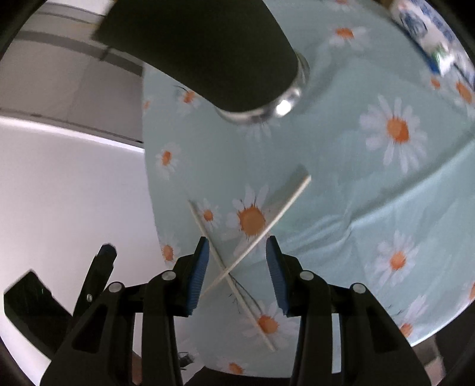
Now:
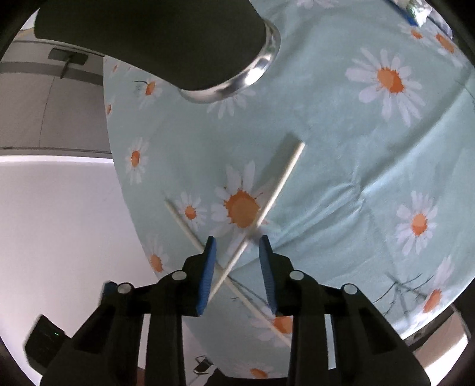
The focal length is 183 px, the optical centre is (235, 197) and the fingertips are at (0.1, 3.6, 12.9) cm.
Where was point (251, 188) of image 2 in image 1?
[261, 205]
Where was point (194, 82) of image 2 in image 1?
[229, 105]
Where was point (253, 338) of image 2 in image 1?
[238, 334]
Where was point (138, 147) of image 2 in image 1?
[170, 149]
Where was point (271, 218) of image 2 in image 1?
[273, 233]
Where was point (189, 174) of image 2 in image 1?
[213, 183]
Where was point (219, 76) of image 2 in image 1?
[251, 103]
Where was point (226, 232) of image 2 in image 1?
[234, 237]
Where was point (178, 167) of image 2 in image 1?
[205, 175]
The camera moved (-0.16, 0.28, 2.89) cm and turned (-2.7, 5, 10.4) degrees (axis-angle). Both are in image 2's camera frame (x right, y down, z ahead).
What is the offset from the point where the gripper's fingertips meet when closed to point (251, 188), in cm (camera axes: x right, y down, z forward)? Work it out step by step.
Match in image 1: (261, 205)
Lens distortion: small
Corrected for the turn = (261, 205) rotated by (2.7, -5, -10.4) degrees = (245, 193)
Parallax in x = 245 - 251 = -6 px, too small to triangulate
Depth: about 13.2 cm
Right of the camera = (x - centre x) * depth / focal length = (251 - 235) * 13.2 / 183 = 1.2 cm
Down from the camera = (y - centre y) * depth / focal length = (188 - 197) * 13.2 / 183 = -0.6 cm
Offset = (right, down, depth) - fingertips = (1.2, -0.6, 13.2) - (0.1, 3.6, 12.9) = (1.1, -4.2, 0.3) cm
If I closed now, would that point be between the fingertips? no
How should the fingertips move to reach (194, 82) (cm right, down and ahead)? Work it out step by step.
Match in image 1: (229, 105)
Lens distortion: too large to triangulate
Depth: about 12.3 cm
Right of the camera: about -3.3 cm
Down from the camera: about -9.2 cm
Offset = (right, down, depth) - fingertips = (-3.3, -9.2, 12.3) - (0.1, 3.6, 12.9) = (-3.4, -12.8, -0.6) cm
If I closed now, would that point be between the fingertips? no
